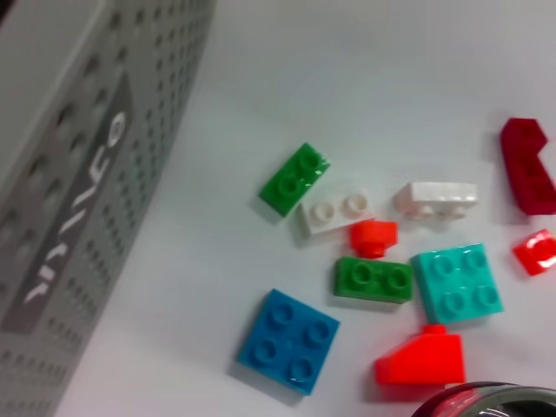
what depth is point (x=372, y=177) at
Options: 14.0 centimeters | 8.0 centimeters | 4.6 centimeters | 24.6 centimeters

24.6 centimeters

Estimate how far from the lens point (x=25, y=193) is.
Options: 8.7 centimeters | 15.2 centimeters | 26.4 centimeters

8.7 centimeters

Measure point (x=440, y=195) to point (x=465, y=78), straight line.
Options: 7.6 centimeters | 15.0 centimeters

7.6 centimeters

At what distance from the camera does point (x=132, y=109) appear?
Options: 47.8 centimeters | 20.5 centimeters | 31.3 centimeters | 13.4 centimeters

13.4 centimeters

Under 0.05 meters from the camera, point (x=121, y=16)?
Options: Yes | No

No

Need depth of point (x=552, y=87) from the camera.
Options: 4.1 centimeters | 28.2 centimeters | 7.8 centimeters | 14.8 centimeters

28.2 centimeters

